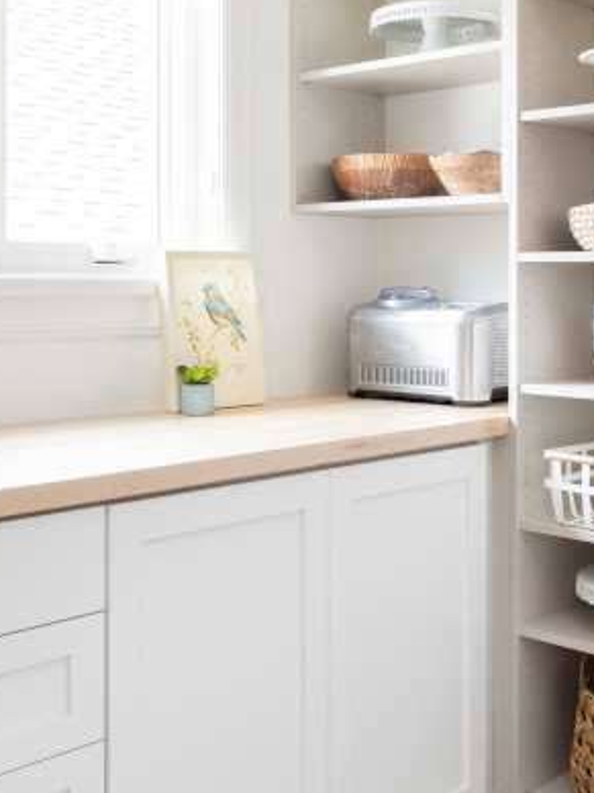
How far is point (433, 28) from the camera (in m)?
2.557
